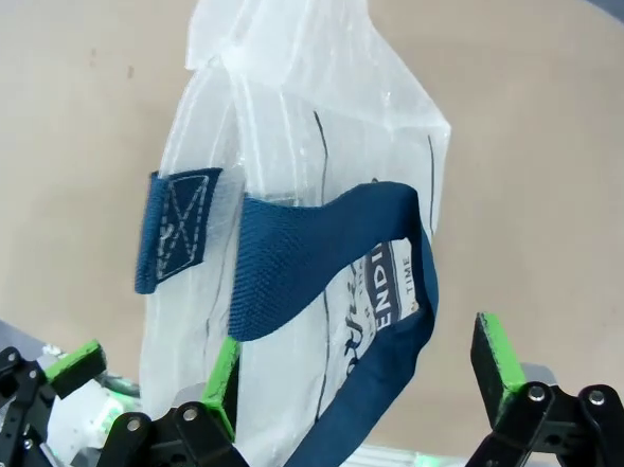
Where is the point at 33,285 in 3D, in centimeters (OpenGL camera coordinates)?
(-40.1, -7.1, -45.0)

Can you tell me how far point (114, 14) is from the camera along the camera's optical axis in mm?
325

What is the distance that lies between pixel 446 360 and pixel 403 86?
30.6 cm

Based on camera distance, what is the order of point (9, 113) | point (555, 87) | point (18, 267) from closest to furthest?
point (555, 87) < point (9, 113) < point (18, 267)

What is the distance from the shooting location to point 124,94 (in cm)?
35.4

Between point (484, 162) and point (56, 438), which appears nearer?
point (484, 162)

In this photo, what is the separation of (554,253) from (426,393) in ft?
0.747

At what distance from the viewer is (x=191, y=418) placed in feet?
0.289

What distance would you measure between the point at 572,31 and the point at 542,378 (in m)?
0.366

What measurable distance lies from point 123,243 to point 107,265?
4.2cm

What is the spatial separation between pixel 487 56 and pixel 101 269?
484 mm

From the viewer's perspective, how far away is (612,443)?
0.061m

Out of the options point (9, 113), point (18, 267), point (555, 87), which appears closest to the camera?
point (555, 87)

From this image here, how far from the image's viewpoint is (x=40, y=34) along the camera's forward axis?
0.335 m

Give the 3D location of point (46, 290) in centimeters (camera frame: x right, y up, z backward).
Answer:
(-37.5, -7.8, -45.0)

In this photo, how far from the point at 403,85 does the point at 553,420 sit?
305mm

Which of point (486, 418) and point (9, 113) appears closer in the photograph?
point (9, 113)

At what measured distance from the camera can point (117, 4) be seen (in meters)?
0.322

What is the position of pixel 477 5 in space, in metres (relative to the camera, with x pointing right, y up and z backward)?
(0.152, 0.213, -0.293)

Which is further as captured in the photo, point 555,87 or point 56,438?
point 56,438

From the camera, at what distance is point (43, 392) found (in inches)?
5.97

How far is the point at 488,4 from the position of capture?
291 mm

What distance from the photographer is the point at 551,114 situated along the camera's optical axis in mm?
317
